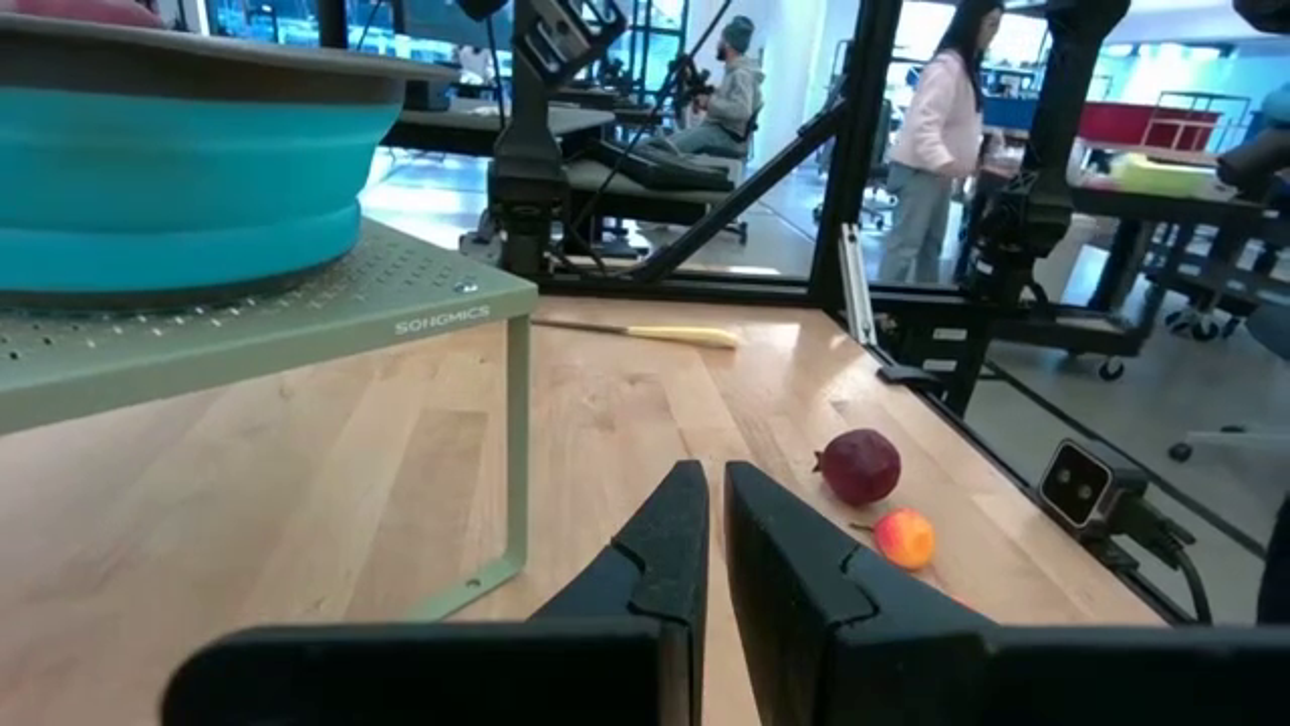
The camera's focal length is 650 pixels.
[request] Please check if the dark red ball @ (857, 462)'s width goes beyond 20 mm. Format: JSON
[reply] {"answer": true}
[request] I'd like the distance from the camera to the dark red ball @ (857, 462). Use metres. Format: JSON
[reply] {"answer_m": 0.407}
